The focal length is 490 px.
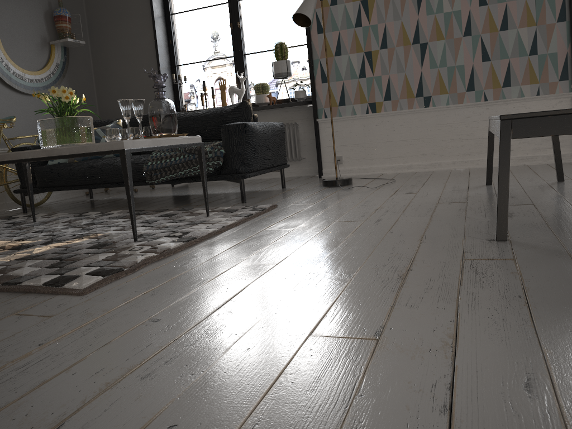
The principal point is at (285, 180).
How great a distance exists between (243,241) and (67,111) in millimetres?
1449

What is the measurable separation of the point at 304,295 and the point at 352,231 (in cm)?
87

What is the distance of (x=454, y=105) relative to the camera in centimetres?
453

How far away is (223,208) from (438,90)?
2.48m

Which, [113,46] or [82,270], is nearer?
[82,270]

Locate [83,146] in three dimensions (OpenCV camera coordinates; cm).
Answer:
(-99, -17, 241)

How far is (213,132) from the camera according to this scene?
13.7ft

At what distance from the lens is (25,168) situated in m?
3.48

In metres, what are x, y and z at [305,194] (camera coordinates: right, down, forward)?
(0.15, 0.10, 3.78)

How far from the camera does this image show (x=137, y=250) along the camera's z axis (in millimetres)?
2122

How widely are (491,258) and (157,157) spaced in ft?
9.08

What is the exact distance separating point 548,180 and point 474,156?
1268 mm

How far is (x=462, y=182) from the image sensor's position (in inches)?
142

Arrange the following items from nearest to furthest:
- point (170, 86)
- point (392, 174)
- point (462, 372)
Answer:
point (462, 372) < point (392, 174) < point (170, 86)

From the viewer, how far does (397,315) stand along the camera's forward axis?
47.0 inches

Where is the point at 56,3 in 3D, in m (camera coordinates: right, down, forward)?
(-2.55, -1.97, 5.50)

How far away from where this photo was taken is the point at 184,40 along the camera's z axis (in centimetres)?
4028

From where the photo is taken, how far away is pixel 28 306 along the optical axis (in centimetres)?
155

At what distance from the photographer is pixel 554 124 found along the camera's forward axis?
5.76ft

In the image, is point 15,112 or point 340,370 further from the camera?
point 15,112

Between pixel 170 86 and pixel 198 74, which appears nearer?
pixel 170 86

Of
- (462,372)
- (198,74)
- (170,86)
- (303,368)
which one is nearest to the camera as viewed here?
(462,372)

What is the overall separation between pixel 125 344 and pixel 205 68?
1588 inches
